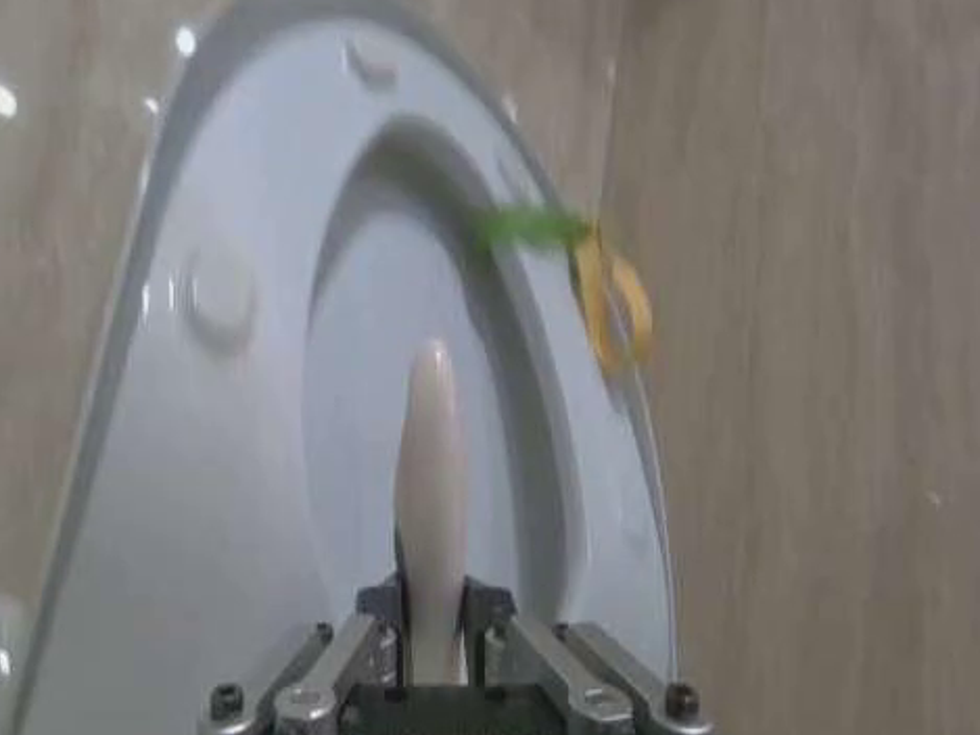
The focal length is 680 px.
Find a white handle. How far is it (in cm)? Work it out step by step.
Pixel: (429, 491)
Opposite edges: (395, 513), (464, 513)
Apparent size = 464 - 395 = 69 px
True size ~ 2.0 cm
Depth = focal length * true size / apparent size = 680 * 2.0 / 69 = 19.7 cm
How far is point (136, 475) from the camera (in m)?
0.27
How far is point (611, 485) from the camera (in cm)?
45.4
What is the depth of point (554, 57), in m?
1.02
